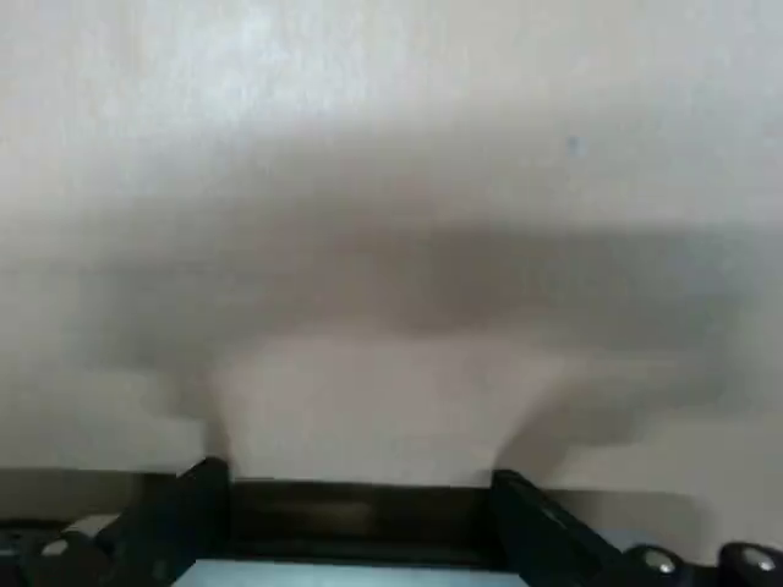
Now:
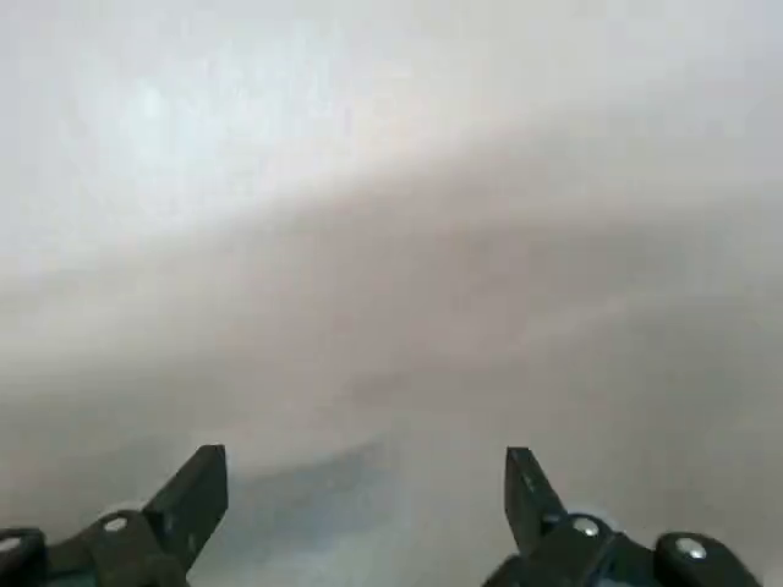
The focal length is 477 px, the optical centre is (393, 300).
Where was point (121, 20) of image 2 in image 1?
out of view
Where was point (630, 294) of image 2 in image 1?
out of view
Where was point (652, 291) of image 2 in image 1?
out of view
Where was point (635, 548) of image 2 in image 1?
on the gripper
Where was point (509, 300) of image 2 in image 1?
[709, 495]
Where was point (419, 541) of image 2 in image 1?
out of view
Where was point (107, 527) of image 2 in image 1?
on the gripper
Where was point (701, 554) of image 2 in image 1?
on the gripper
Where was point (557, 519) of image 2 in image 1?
on the gripper
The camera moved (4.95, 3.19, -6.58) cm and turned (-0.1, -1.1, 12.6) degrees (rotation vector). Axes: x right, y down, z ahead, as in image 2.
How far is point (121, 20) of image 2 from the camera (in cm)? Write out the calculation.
In image 1: out of view, so can't triangulate
Estimated depth ~ 16.8 cm
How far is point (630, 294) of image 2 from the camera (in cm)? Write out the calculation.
In image 1: out of view, so can't triangulate
Estimated depth ~ 18.7 cm
